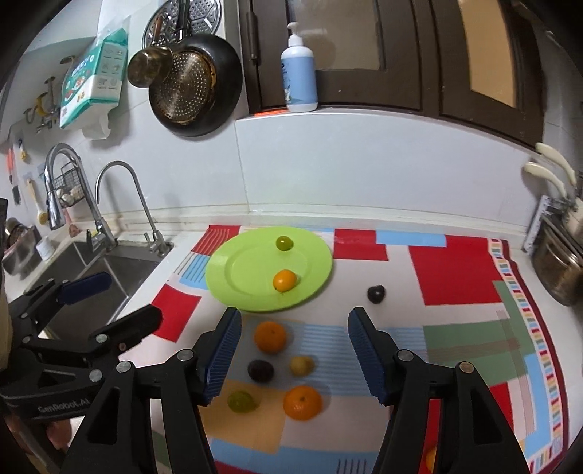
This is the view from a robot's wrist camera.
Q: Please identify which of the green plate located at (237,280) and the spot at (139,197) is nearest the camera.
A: green plate located at (237,280)
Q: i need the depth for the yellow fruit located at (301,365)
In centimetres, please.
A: 22.8
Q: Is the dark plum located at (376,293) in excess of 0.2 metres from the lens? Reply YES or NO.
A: YES
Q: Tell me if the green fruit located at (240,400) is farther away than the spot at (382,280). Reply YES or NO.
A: NO
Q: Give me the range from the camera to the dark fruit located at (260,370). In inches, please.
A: 8.8
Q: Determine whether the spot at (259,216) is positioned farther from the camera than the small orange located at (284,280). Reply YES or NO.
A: YES
